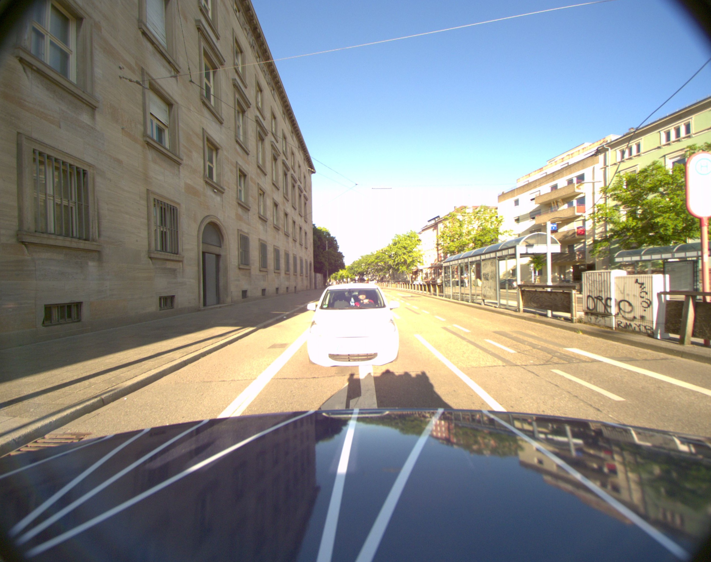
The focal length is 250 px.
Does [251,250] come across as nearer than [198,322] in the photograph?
No

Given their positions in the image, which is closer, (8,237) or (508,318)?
(8,237)

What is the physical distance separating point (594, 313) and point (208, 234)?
15.6m

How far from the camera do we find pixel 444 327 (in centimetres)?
834

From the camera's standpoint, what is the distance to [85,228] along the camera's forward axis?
6.78m

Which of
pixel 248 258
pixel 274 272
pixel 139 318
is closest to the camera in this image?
pixel 139 318

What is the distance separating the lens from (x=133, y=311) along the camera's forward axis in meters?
8.26

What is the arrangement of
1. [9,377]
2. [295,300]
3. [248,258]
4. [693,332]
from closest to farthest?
[9,377] < [693,332] < [248,258] < [295,300]

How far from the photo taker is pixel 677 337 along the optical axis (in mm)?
4888

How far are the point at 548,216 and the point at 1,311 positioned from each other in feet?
145

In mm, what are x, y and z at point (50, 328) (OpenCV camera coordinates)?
(-7558, 1097, 6167)

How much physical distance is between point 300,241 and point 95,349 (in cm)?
2717

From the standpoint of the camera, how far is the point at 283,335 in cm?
800

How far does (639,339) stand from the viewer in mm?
5456

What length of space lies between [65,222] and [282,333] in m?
6.21

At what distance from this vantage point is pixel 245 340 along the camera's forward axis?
299 inches

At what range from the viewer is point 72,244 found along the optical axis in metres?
6.73

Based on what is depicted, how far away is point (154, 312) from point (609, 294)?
13875 millimetres

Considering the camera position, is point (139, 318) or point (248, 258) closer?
point (139, 318)

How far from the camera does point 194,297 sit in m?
11.4

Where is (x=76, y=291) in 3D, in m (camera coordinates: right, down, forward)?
(-7.42, 0.21, 6.61)

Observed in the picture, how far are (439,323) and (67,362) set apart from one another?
31.9ft

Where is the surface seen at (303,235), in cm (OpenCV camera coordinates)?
(-725, -659, 3379)
